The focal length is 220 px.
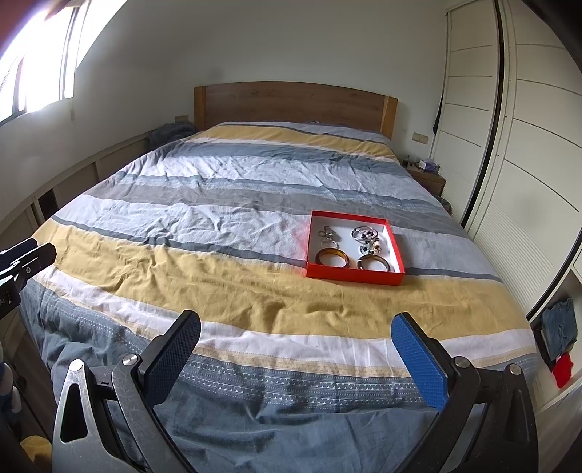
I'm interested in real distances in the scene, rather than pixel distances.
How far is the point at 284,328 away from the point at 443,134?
2.22 metres

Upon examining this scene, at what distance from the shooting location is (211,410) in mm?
226

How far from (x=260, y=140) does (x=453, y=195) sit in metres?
1.59

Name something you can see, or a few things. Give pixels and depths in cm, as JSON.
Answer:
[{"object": "bed", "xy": [218, 233], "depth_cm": 52.8}, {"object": "tray", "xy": [355, 278], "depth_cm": 43.3}]

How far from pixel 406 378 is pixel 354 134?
5.604 ft

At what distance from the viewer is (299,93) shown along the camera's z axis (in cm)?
160.9

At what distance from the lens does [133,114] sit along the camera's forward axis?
134.0cm

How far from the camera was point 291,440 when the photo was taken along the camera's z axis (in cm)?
20.6

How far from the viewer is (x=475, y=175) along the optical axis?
1.20 m

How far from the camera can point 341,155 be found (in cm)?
129.8

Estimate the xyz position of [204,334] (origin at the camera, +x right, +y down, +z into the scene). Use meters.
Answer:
(-0.146, 0.137, 0.317)

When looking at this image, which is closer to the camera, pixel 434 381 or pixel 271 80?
pixel 434 381

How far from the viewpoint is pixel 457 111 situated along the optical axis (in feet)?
4.24

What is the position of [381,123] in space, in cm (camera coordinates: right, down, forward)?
(76.7, -112.0, 168.4)

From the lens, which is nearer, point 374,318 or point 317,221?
point 374,318

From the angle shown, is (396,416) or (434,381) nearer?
(434,381)

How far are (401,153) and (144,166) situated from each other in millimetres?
2135

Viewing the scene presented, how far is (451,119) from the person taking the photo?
1.40 meters
